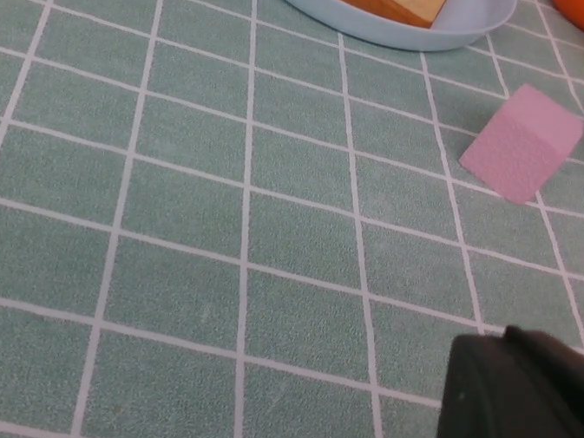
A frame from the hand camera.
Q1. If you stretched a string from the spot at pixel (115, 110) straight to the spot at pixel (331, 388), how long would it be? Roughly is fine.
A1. Roughly 13 centimetres.

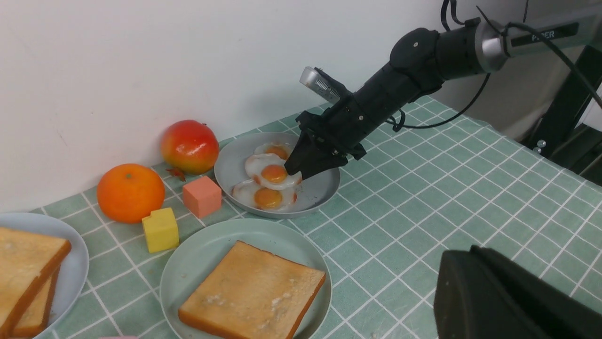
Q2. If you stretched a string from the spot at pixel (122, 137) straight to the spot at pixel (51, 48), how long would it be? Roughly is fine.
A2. Roughly 14 centimetres.

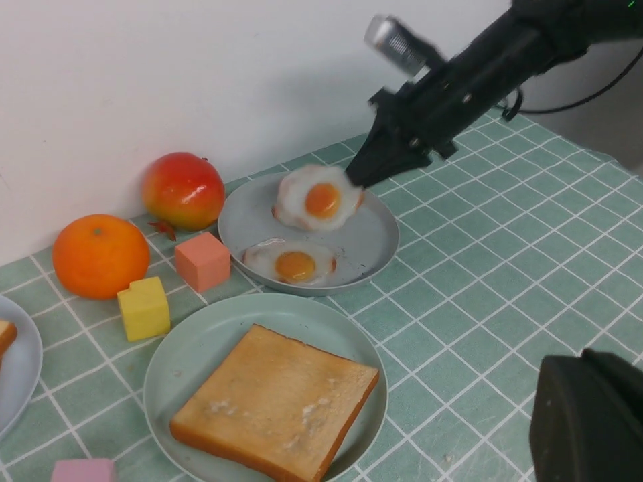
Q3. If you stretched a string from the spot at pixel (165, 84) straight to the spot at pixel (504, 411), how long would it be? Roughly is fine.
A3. Roughly 41 centimetres.

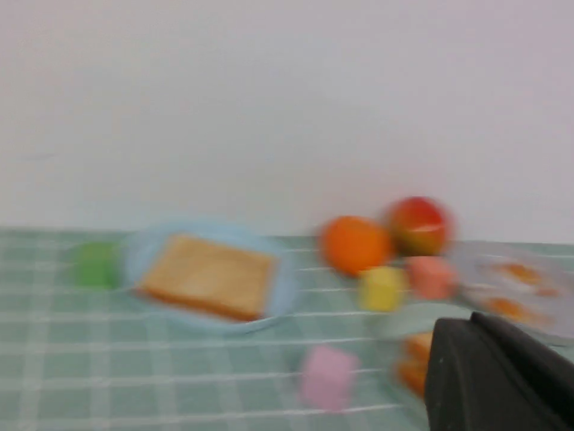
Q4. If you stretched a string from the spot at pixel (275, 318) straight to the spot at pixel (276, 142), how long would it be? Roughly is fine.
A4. Roughly 20 centimetres.

